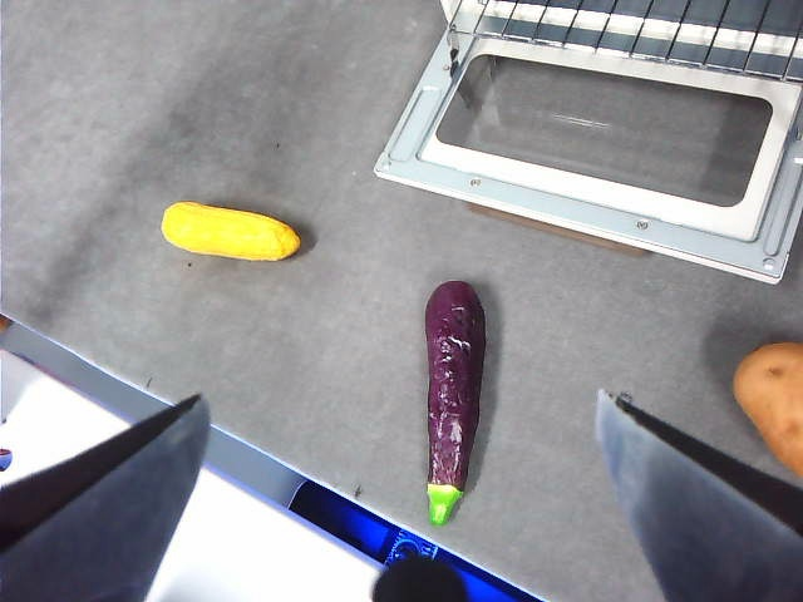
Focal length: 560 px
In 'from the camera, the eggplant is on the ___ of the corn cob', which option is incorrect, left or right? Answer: left
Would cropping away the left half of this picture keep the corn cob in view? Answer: no
